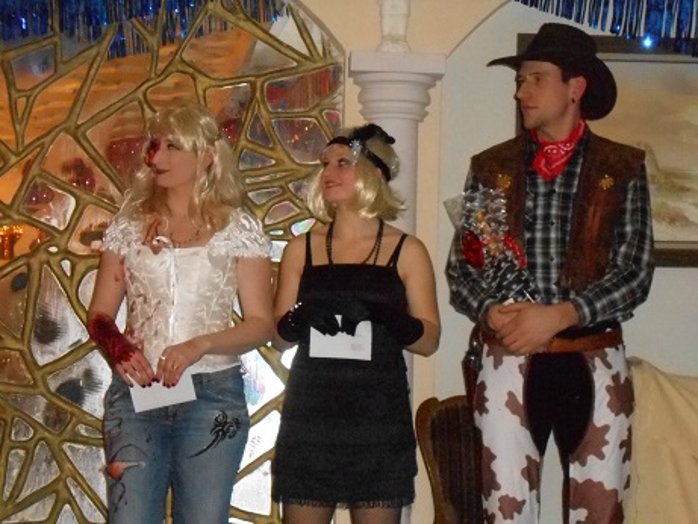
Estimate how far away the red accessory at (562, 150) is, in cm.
374.0
